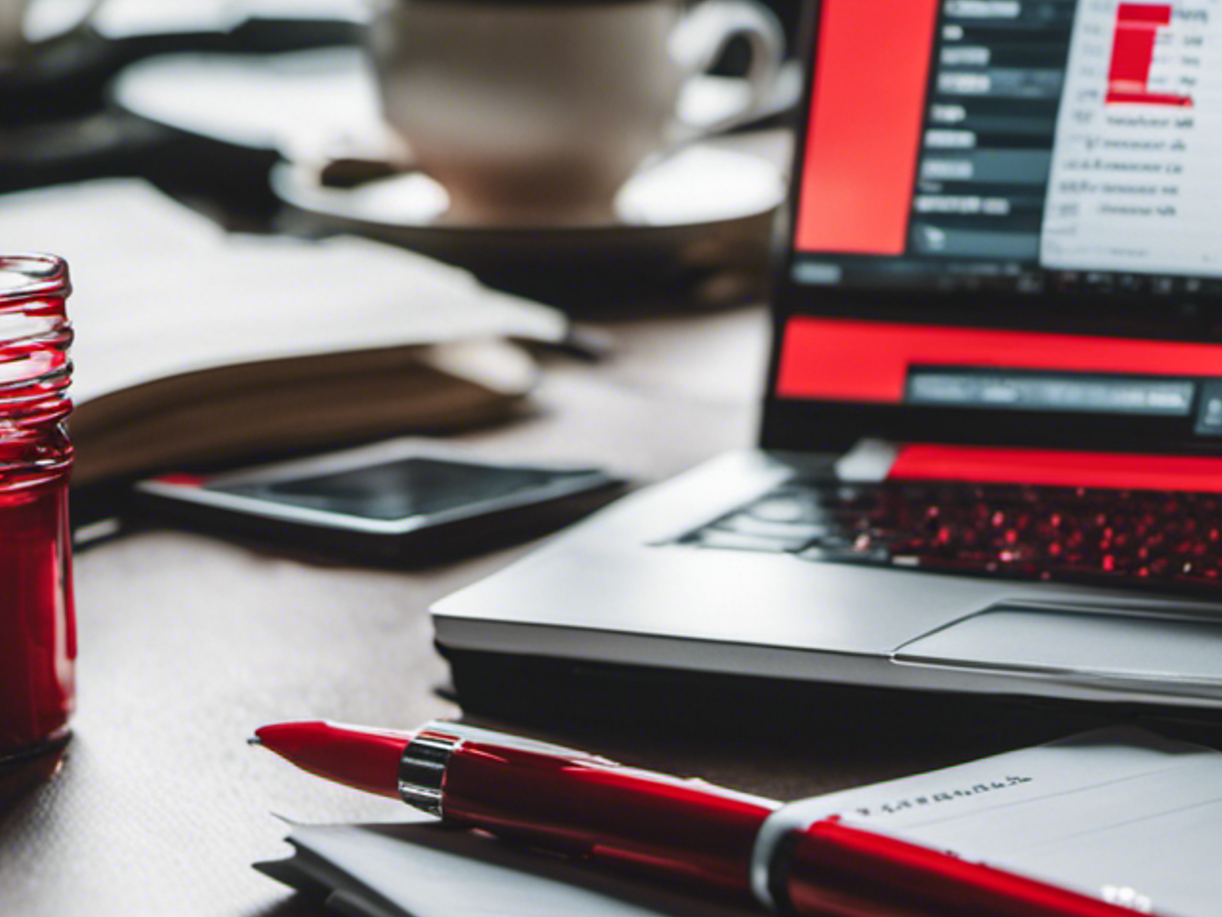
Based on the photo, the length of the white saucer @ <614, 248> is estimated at 0.144 metres.
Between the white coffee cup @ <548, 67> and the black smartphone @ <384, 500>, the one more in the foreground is the black smartphone.
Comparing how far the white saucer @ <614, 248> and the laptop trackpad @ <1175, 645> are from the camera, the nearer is the laptop trackpad.
